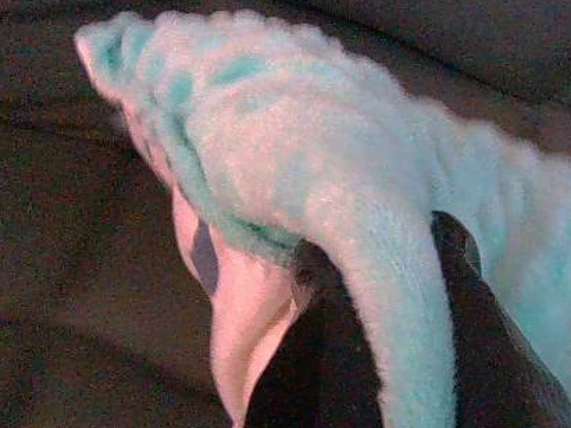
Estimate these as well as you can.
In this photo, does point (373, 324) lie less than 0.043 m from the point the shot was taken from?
no
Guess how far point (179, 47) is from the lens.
The camera is 14.6 cm from point (179, 47).
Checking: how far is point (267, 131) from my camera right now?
The depth is 10.1 cm.
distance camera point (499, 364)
It's 6.0 cm away.
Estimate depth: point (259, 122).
Close to 10.5 cm.
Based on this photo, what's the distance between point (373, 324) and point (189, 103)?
Straight line: 8.4 cm.
